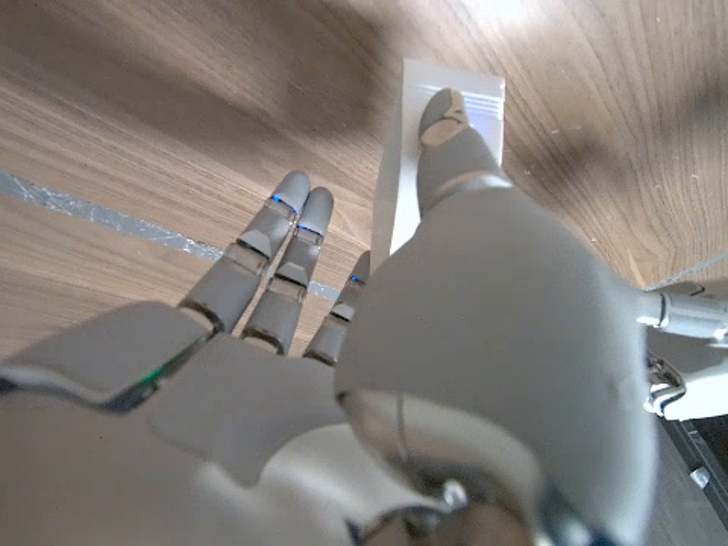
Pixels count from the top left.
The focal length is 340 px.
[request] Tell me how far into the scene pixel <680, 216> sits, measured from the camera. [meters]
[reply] 0.413m.
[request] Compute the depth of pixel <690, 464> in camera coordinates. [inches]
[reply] 62.2in.
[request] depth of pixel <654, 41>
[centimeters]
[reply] 23.0cm.
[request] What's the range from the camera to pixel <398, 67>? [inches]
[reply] 7.9in.
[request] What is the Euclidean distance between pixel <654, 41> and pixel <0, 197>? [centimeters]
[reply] 42.3cm.
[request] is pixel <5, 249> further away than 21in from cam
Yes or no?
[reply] No.
